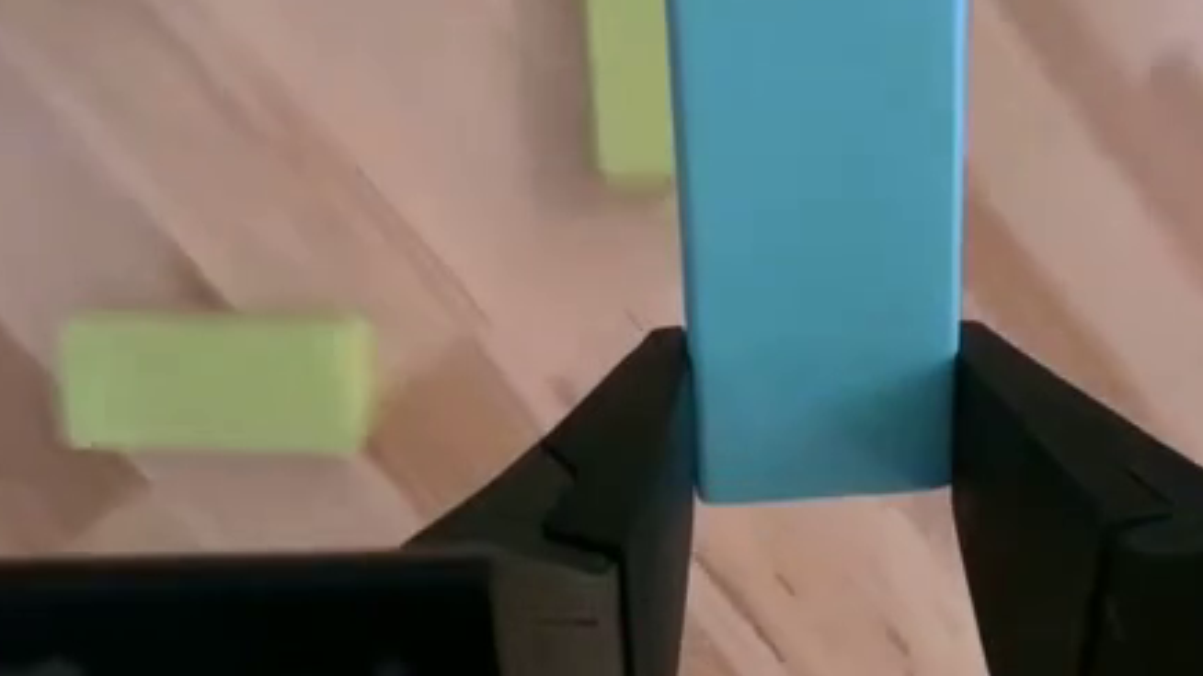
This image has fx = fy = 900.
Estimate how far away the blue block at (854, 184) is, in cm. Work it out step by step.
Actual span ≈ 2.8 cm
Edge pixels: (679, 193), (963, 179)
Apparent span = √((963 - 679)² + (193 - 179)²) = 284 px
Distance = focal length · actual span / apparent span = 900 · 2.8 / 284 = 8.9 cm
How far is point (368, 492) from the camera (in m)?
0.211
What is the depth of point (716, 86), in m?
0.086
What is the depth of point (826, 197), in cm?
8.9
